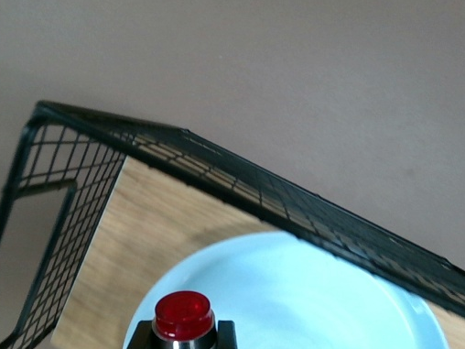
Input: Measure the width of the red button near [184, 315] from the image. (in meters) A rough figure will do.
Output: 0.02
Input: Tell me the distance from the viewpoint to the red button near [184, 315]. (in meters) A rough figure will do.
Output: 0.14
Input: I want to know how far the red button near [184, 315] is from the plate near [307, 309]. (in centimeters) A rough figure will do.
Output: 10
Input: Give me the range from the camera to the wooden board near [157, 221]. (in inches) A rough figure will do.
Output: 8
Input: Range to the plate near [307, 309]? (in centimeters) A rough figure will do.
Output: 21
